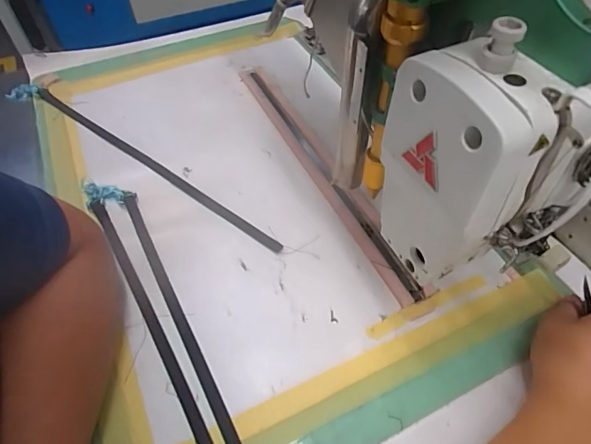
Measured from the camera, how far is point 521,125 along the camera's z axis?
0.725 ft

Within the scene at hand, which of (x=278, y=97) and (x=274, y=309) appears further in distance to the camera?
(x=278, y=97)

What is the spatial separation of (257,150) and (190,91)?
0.601ft

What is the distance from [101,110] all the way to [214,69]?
0.647 ft

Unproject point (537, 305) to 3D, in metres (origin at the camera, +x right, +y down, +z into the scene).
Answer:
(0.246, 0.085, 0.426)

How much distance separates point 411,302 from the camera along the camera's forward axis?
43.6 centimetres

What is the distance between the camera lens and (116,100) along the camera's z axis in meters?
0.650

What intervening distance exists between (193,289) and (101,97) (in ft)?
1.277

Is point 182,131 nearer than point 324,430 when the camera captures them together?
No

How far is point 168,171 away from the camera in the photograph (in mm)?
554

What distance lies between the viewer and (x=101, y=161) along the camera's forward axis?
0.574m

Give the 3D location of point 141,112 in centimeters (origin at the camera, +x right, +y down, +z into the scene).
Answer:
(-23.3, -16.5, 63.5)

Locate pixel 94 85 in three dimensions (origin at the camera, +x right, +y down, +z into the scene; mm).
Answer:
(-326, -220, 679)

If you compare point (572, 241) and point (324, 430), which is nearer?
point (324, 430)

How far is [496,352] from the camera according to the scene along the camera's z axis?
1.313 feet

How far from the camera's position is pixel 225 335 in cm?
42.0

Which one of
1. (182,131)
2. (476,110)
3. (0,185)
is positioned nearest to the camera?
(476,110)

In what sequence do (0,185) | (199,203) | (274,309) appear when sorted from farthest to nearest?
(199,203)
(274,309)
(0,185)

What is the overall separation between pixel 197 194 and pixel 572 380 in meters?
0.426

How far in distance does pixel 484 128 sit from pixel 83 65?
0.699m

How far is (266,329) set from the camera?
42.4 centimetres

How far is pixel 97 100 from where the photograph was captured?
2.131 feet

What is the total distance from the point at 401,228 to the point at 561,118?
1.021ft
